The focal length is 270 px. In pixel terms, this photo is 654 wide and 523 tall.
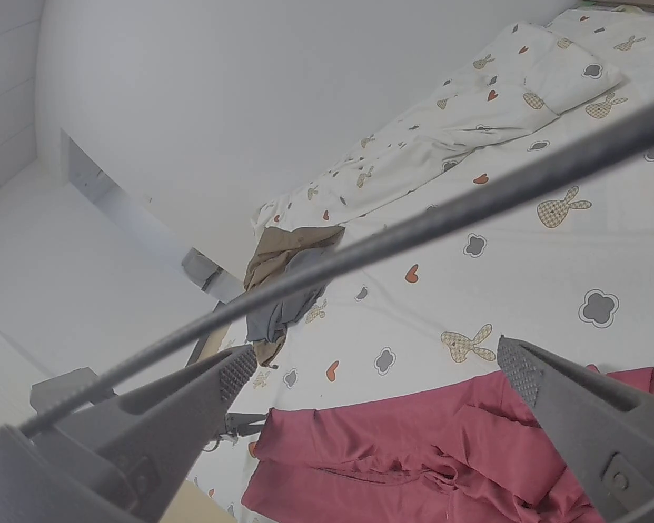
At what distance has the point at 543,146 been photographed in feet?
1.277

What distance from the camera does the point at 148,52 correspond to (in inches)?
43.84

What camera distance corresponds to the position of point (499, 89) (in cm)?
52.1

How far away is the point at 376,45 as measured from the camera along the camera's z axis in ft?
2.842

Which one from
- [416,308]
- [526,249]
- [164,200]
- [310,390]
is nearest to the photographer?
[526,249]

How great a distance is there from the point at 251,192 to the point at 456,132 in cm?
135.9

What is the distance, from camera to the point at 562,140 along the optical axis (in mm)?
355

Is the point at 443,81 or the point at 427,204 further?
the point at 443,81

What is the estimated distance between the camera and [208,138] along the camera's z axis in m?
1.459

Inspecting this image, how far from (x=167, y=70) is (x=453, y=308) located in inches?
68.03

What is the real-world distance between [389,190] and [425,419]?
0.624 meters

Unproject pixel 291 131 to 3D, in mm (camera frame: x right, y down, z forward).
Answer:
(-196, -641, 1277)

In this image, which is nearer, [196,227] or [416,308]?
[416,308]

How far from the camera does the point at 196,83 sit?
47.59 inches

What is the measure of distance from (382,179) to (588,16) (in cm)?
94.6

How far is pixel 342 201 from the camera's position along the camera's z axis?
1.011m

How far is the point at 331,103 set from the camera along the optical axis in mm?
1111

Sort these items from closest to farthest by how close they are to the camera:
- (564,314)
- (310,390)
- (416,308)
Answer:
1. (564,314)
2. (416,308)
3. (310,390)

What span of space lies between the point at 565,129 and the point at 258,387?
968 millimetres

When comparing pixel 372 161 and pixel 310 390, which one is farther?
pixel 372 161

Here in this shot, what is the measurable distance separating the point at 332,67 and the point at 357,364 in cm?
112.1

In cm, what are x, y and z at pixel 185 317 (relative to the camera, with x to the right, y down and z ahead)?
(-157.4, 63.9, 294.9)

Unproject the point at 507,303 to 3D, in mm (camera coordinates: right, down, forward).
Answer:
(244, 67, 325)
